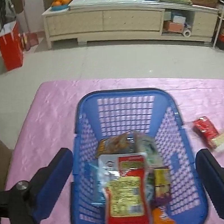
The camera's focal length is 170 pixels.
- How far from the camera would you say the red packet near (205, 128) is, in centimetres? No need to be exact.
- 40 cm.
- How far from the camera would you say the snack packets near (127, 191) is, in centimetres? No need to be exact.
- 27 cm.
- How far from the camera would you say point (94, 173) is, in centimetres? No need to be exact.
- 29 cm.
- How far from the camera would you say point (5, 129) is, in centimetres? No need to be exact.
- 100 cm.
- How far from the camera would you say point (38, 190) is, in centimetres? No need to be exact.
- 7 cm.
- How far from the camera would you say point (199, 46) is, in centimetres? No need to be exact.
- 154 cm.
